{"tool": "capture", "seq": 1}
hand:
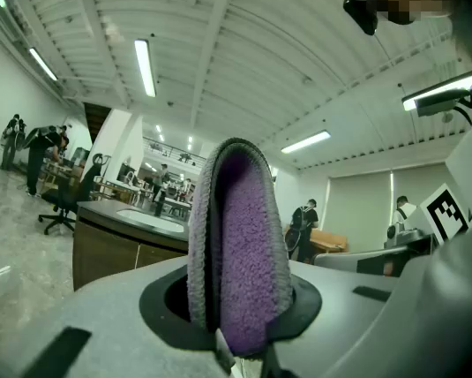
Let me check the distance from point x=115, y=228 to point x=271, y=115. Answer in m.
approximately 2.90 meters
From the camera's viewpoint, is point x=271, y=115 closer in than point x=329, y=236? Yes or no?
yes
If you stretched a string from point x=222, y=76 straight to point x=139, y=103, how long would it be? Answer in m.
approximately 2.54 meters
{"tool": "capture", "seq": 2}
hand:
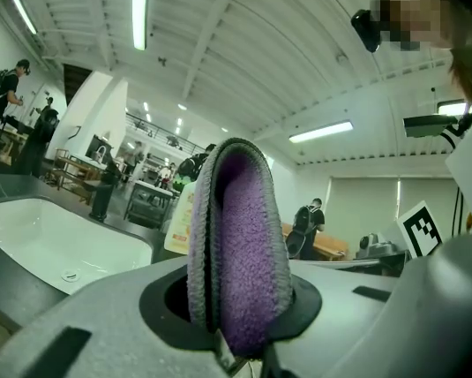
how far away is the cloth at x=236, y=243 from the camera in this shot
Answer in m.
approximately 0.09 meters
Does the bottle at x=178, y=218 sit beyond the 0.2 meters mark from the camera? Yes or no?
yes
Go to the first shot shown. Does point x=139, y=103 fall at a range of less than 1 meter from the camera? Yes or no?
no
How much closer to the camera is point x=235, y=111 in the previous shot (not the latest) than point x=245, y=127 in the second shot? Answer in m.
0.62 meters
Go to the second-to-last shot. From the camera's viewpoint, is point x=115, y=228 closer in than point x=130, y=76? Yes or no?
yes
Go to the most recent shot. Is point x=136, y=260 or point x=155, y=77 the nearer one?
point x=136, y=260
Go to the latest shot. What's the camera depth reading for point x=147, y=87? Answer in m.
approximately 2.01 meters
